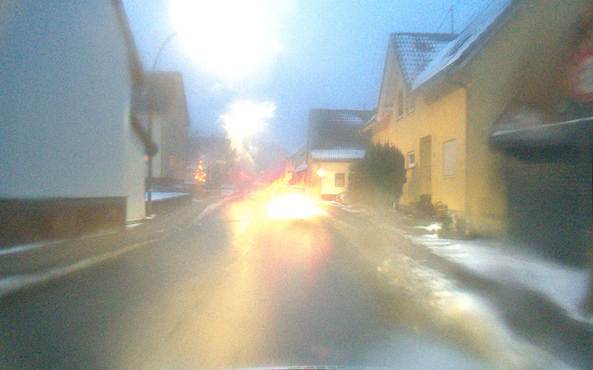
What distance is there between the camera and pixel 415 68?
19851mm

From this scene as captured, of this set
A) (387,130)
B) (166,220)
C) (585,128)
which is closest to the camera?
(585,128)

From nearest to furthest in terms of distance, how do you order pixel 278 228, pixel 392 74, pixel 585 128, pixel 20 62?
pixel 585 128
pixel 20 62
pixel 278 228
pixel 392 74

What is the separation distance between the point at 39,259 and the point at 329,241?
29.3m

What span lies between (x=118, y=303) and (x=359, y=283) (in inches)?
140

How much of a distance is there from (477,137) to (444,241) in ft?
11.2

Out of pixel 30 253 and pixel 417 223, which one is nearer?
pixel 30 253

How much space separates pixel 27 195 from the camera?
1022 centimetres

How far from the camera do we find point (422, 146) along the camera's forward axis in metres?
19.6

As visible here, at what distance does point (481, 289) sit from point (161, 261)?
603cm

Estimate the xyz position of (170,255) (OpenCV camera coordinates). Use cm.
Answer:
(-278, 150, 1063)

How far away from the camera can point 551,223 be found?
958 centimetres

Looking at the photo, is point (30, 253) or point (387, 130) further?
point (387, 130)

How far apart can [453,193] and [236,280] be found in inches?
396

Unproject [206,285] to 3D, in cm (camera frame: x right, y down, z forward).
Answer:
(-141, 147, 745)

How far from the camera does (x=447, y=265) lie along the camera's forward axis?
9.55 metres

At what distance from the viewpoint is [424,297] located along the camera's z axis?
22.9 ft

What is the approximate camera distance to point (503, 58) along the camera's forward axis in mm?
14451

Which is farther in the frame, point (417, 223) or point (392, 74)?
point (392, 74)

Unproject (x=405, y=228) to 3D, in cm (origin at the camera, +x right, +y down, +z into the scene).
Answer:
(317, 134, 1520)

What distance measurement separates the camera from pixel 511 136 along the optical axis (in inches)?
402

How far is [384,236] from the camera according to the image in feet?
44.9

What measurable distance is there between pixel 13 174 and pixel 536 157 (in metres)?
10.5
